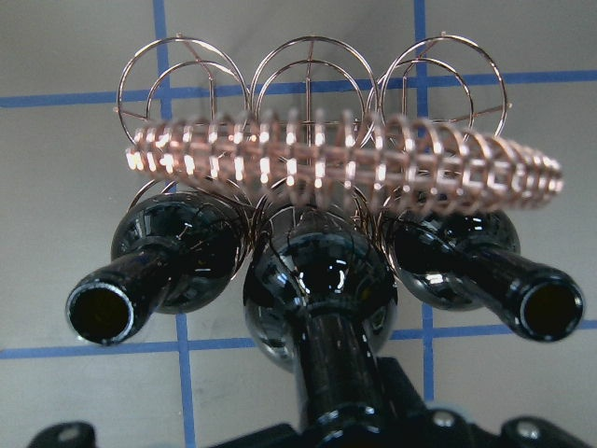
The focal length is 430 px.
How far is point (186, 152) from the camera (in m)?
0.178
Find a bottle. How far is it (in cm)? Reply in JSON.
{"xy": [179, 242], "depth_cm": 22.0}
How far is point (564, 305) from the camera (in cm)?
15.7
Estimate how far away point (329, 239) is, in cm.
19.9
